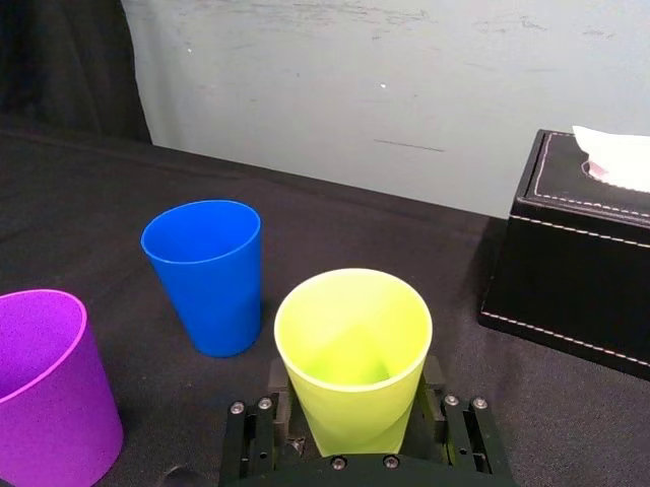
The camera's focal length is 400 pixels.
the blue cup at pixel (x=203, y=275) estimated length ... 9.1 cm
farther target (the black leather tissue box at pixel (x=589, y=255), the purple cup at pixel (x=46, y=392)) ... the black leather tissue box
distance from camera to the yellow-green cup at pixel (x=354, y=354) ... 18.6 cm
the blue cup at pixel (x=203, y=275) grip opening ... 5.4 cm
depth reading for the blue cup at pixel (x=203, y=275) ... 19.8 cm
